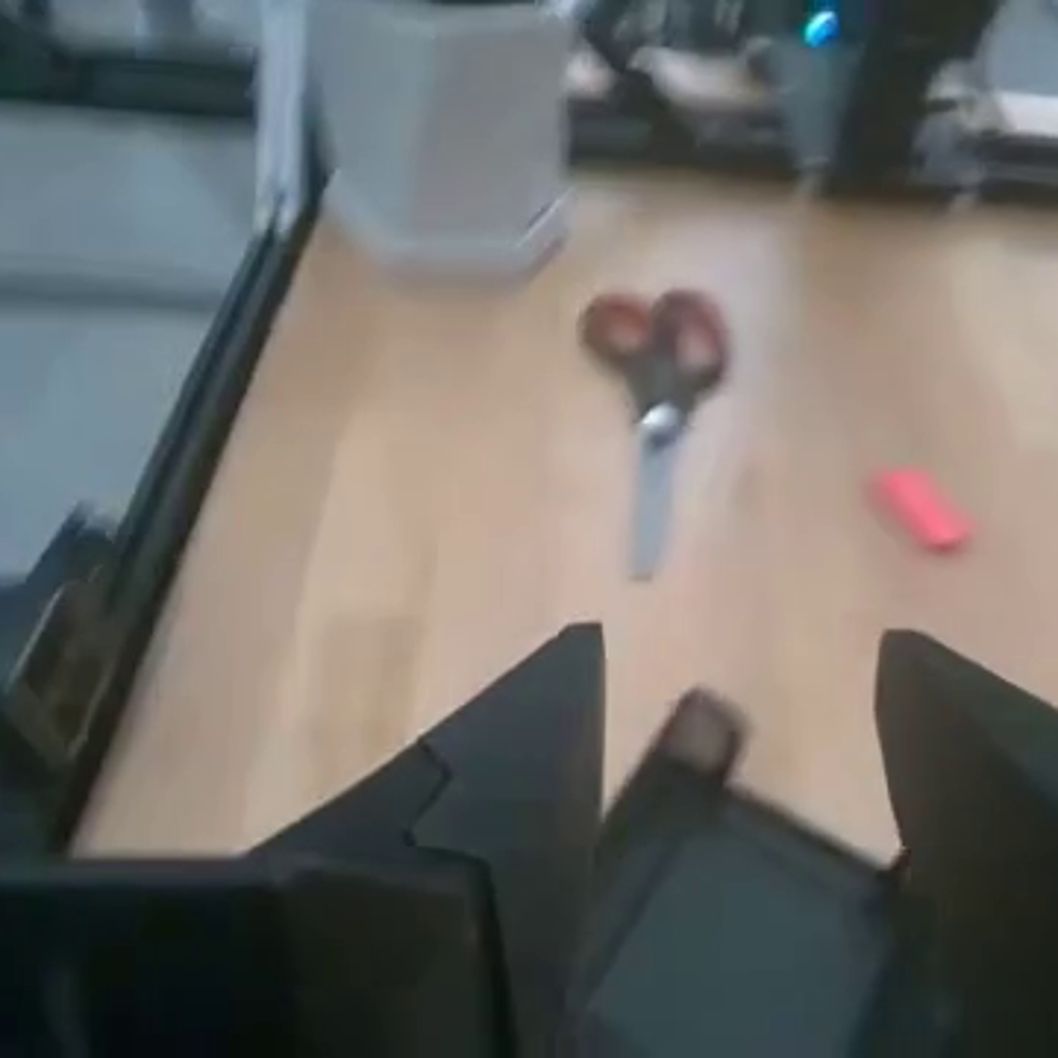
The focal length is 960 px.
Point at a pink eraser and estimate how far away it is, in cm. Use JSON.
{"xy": [924, 512], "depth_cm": 43.4}
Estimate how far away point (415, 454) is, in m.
0.43
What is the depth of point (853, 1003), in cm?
28.9
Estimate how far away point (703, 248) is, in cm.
57.4
